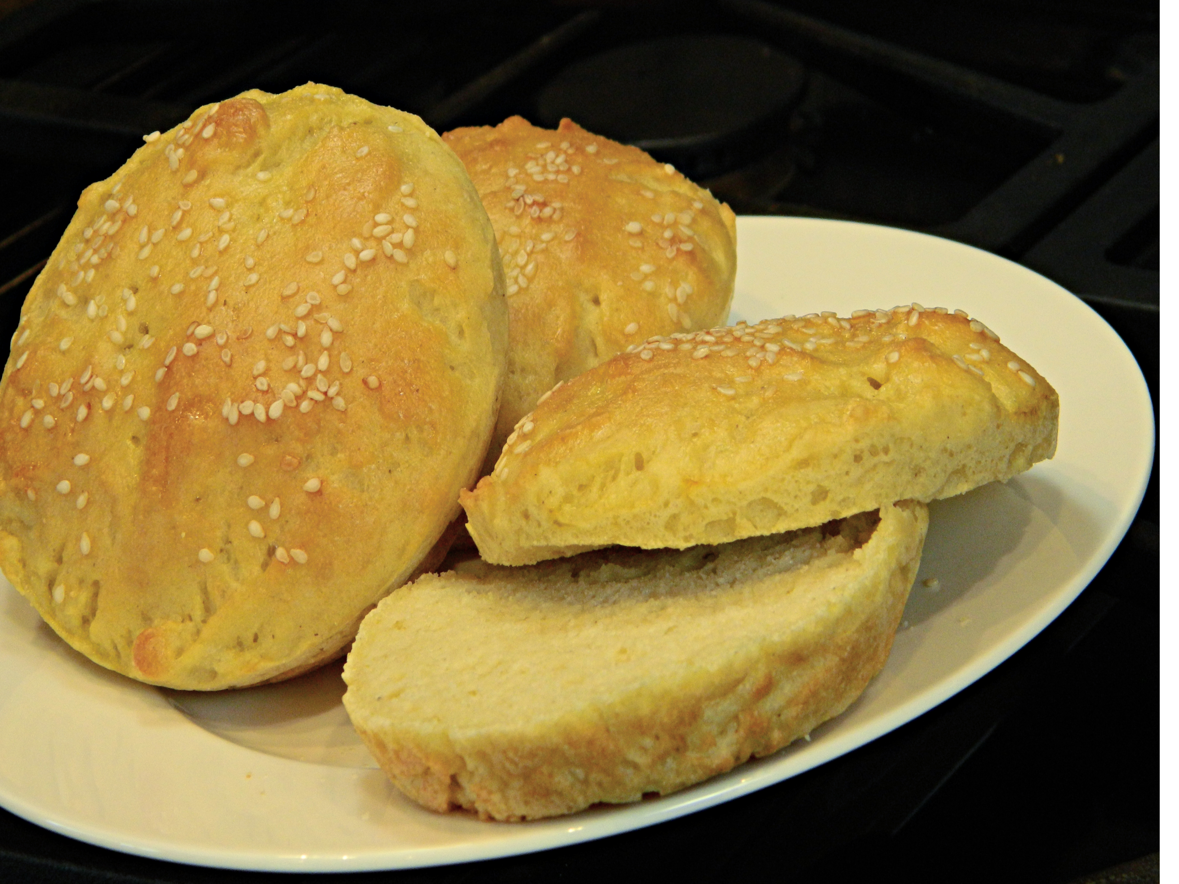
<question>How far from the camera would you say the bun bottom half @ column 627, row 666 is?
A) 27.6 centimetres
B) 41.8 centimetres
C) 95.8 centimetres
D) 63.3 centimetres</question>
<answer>A)</answer>
